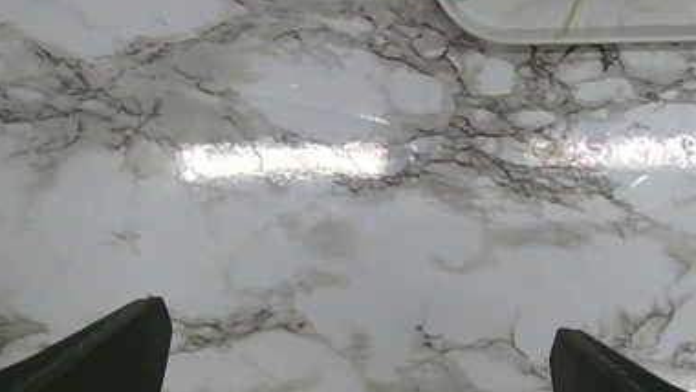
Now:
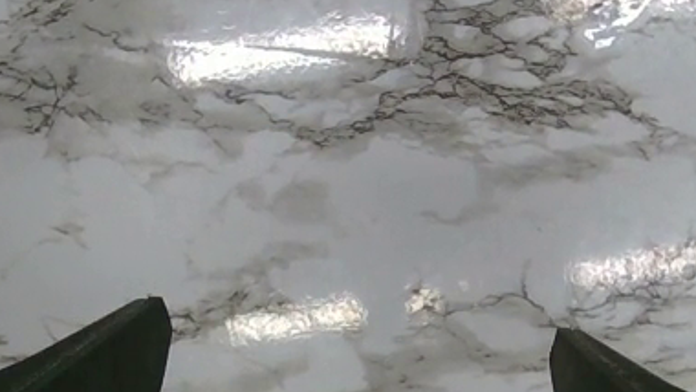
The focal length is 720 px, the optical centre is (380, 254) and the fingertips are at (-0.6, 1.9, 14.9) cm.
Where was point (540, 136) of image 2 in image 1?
[537, 207]
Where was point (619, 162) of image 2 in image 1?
[600, 237]
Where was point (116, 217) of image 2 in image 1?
[170, 230]
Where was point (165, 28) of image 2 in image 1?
[241, 80]
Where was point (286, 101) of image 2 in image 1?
[331, 152]
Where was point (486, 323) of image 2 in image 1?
[476, 363]
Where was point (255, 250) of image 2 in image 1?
[286, 274]
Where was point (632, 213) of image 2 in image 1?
[608, 281]
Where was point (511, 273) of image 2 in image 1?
[503, 321]
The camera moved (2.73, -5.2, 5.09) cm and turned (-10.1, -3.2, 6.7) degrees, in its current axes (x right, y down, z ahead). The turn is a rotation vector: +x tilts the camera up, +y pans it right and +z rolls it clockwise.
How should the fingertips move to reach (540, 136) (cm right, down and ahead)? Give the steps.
Same point in image 1: (537, 207)
Lens distortion: small
Without the rotation = (537, 207) rotated by (10.1, 3.2, -6.7) degrees = (571, 54)
Parallax in y = 54 - 136 = -82 px
Pixels from centre = 54 - 254 = -200 px
Depth = (focal length * move down - pixels from centre * move ahead) / parallax = (720 * (-5.2) - (-200) * 5.09) / (-82) = (-3744 - (-1018)) / (-82) = -2726 / (-82) = 33.2 cm
Right of the camera = (x - centre x) * depth / focal length = (540 - 380) * 33.2 / 720 = 7.4 cm
Down from the camera = (y - centre y) * depth / focal length = (136 - 254) * 33.2 / 720 = -5.4 cm
Offset = (right, down, depth) - fingertips = (7.4, -5.4, 33.2) - (-0.6, 1.9, 14.9) = (8.0, -7.3, 18.3) cm
Would closing now pinch that exact spot? no
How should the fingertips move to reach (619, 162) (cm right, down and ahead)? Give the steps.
Same point in image 1: (600, 237)
Lens distortion: small
Without the rotation = (600, 237) rotated by (10.1, 3.2, -6.7) degrees = (639, 77)
Parallax in y = 77 - 162 = -85 px
Pixels from centre = 77 - 254 = -177 px
Depth = (focal length * move down - pixels from centre * move ahead) / parallax = (720 * (-5.2) - (-177) * 5.09) / (-85) = (-3744 - (-900.93)) / (-85) = -2843.07 / (-85) = 33.4 cm
Right of the camera = (x - centre x) * depth / focal length = (619 - 380) * 33.4 / 720 = 11.1 cm
Down from the camera = (y - centre y) * depth / focal length = (162 - 254) * 33.4 / 720 = -4.3 cm
Offset = (right, down, depth) - fingertips = (11.1, -4.3, 33.4) - (-0.6, 1.9, 14.9) = (11.7, -6.2, 18.5) cm
Would closing now pinch that exact spot? no
